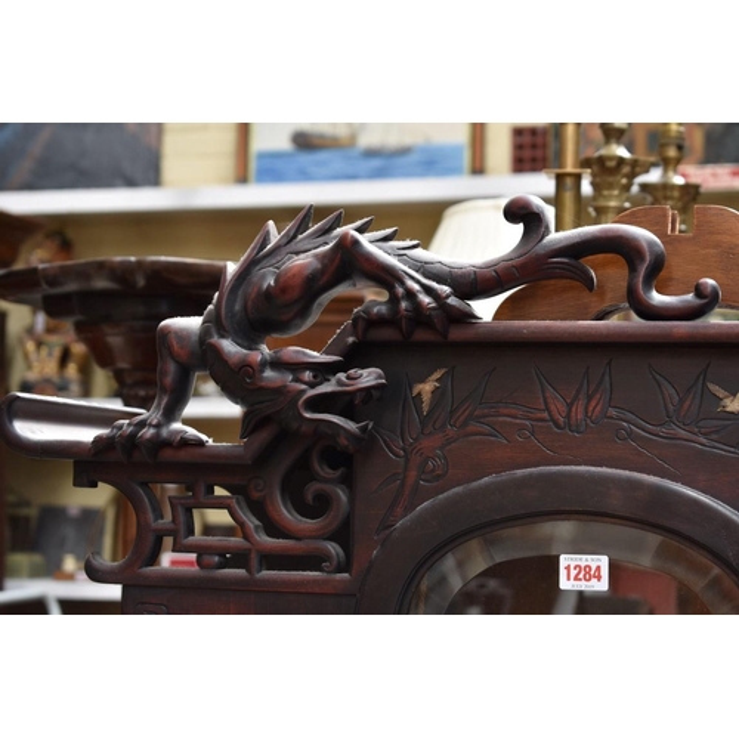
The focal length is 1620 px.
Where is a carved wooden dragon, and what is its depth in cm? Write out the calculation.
Location: (342, 266)
Edge pixels: (93, 444), (652, 235)
Span in the image = √((652 - 93)² + (444 - 235)²) = 597 px
Actual span ≈ 49.7 cm
Distance = focal length × actual span / span in the image = 1620 × 49.7 / 597 = 134.9 cm
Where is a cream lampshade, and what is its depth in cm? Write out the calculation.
Location: (478, 238)
Edge pixels: (473, 200), (485, 318)
Span in the image = √((485 - 473)² + (318 - 200)²) = 119 px
Actual span ≈ 15.8 cm
Distance = focal length × actual span / span in the image = 1620 × 15.8 / 119 = 215.1 cm
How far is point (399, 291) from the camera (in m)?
1.330
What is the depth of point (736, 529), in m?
1.316
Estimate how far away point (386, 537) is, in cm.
135.5
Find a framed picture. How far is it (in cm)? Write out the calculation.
Location: (358, 150)
Edge pixels: (240, 152), (479, 150)
Span in the image = √((479 - 240)² + (152 - 150)²) = 239 px
Actual span ≈ 53.8 cm
Distance = focal length × actual span / span in the image = 1620 × 53.8 / 239 = 364.7 cm
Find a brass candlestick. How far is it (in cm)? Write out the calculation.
Location: (568, 179)
Edge pixels: (566, 229), (569, 123)
Span in the image = √((569 - 566)² + (229 - 123)²) = 106 px
Actual span ≈ 13.1 cm
Distance = focal length × actual span / span in the image = 1620 × 13.1 / 106 = 200.2 cm
